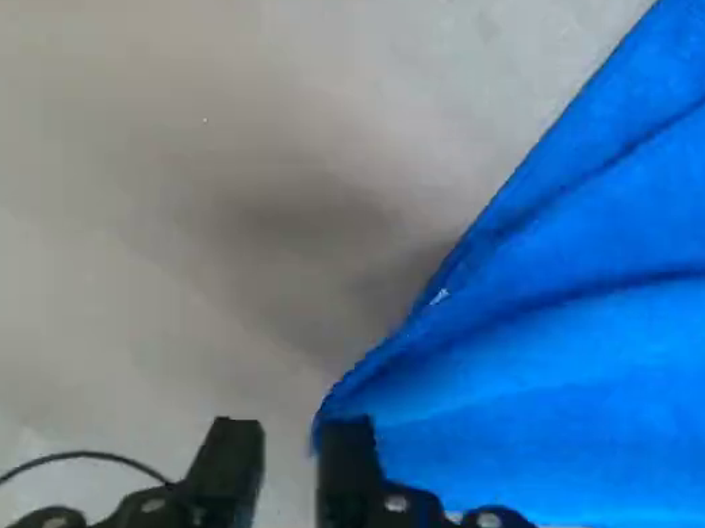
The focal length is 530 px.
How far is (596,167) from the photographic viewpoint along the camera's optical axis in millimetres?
218

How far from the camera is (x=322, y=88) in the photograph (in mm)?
223

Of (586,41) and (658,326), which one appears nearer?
(586,41)

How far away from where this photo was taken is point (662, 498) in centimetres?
24.6

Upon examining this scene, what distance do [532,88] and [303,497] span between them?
237mm

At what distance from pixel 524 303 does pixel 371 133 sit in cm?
10.0

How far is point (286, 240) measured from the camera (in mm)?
245

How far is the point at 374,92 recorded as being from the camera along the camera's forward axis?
0.726ft

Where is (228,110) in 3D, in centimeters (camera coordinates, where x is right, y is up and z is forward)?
(-5.5, 6.8, 23.1)

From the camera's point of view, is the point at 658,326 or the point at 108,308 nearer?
the point at 658,326

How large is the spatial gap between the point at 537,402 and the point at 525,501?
4.7cm

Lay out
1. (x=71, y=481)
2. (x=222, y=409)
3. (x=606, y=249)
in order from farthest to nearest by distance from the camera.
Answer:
(x=71, y=481), (x=222, y=409), (x=606, y=249)

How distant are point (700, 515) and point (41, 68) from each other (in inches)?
14.58

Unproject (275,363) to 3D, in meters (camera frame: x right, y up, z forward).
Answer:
(-0.040, -0.051, 0.266)

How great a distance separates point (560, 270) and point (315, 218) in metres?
0.110

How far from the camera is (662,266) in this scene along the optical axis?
0.226 metres

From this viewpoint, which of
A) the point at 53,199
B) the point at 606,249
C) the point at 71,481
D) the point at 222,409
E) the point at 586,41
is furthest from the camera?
the point at 71,481

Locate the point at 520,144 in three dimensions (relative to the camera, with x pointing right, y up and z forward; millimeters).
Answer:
(69, 49, 220)

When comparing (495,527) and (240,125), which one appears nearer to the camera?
(495,527)

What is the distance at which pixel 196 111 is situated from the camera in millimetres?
233

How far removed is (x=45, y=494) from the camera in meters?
0.316

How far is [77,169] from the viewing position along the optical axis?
24.8 centimetres

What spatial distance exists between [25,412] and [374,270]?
0.228 m
